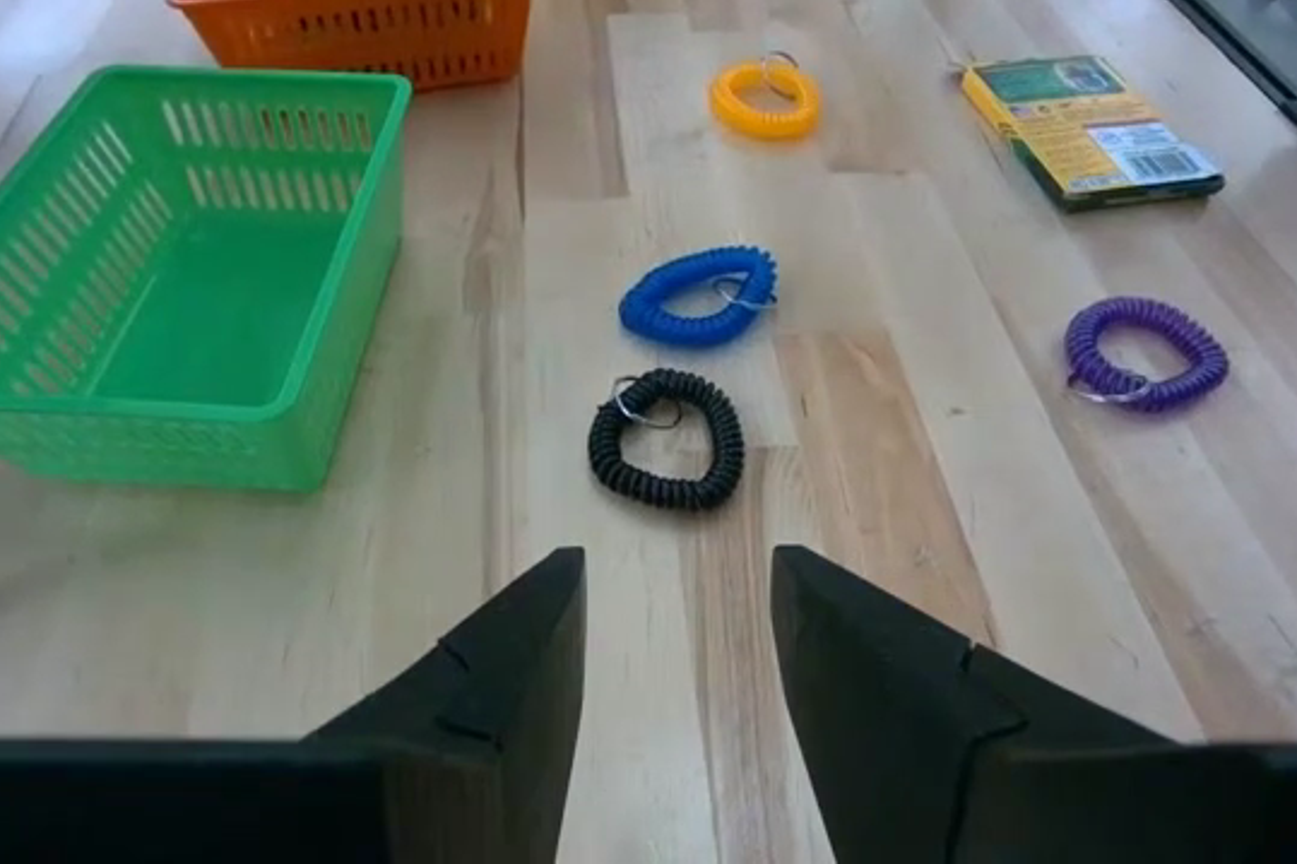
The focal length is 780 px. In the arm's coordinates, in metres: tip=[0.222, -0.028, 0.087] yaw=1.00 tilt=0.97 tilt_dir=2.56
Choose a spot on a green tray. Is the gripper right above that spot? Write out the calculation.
Green tray: at (128, 335)
Spot straight below the gripper: (648, 760)
Offset right in the image ≈ -0.179 m
Offset up in the image ≈ 0.138 m
Image right, in the arm's axes = (cos(yaw), sin(yaw)) = (cos(1.00), sin(1.00)) = (0.540, 0.841)
Image up, in the arm's axes = (-sin(yaw), cos(yaw)) = (-0.841, 0.540)
Move = offset right × image right + offset up × image up = -0.179 × (0.540, 0.841) + 0.138 × (-0.841, 0.540) = (-0.213, -0.076) m
Target = tip + move = (0.222, -0.028) + (-0.213, -0.076) = (0.009, -0.104) m
Distance to move = √((-0.213)² + (-0.076)²) = 0.226 m
Lined up (within 0.02 m)? 0.226 ≥ 0.02, so no
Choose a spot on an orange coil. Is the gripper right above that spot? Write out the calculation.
Orange coil: at (768, 126)
Spot straight below the gripper: (648, 760)
Offset right in the image ≈ 0.060 m
Offset up in the image ≈ 0.267 m
Image right, in the arm's axes = (cos(yaw), sin(yaw)) = (cos(1.00), sin(1.00)) = (0.540, 0.841)
Image up, in the arm's axes = (-sin(yaw), cos(yaw)) = (-0.841, 0.540)
Move = offset right × image right + offset up × image up = 0.060 × (0.540, 0.841) + 0.267 × (-0.841, 0.540) = (-0.192, 0.195) m
Target = tip + move = (0.222, -0.028) + (-0.192, 0.195) = (0.030, 0.167) m
Distance to move = √((-0.192)² + 0.195²) = 0.274 m
Lined up (within 0.02 m)? 0.274 ≥ 0.02, so no
